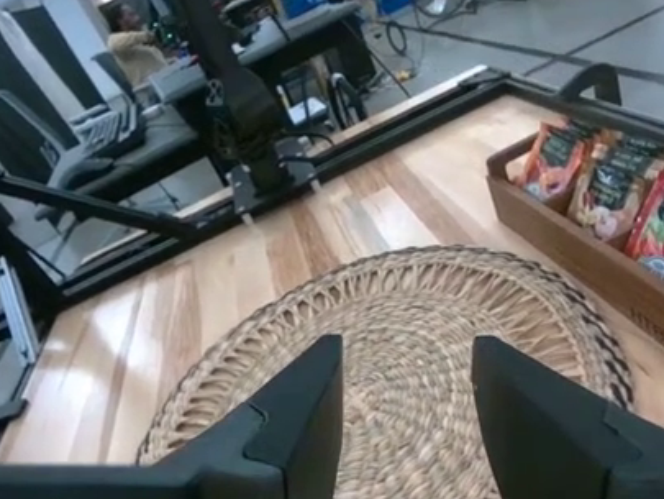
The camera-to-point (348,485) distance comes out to 33.3 centimetres.
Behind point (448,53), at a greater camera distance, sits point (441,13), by 103.4 centimetres.
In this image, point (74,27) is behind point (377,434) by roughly 358.8 centimetres.
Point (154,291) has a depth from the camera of 70.7 centimetres.
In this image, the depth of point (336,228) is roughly 64.4 centimetres.
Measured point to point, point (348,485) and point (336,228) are 35.5 centimetres apart.
